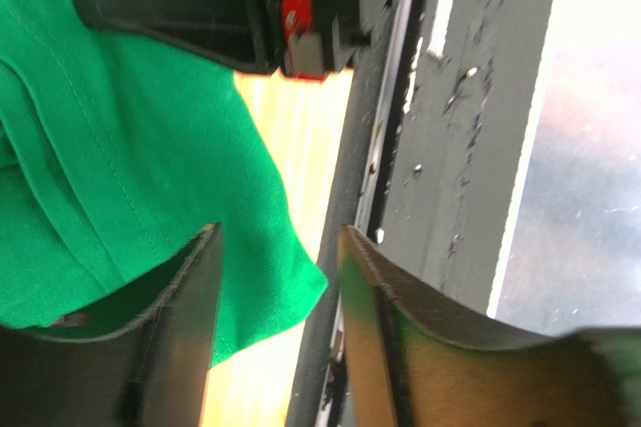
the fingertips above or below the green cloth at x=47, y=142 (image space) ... below
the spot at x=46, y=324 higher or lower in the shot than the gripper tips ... lower
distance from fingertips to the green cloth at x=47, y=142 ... 9 cm
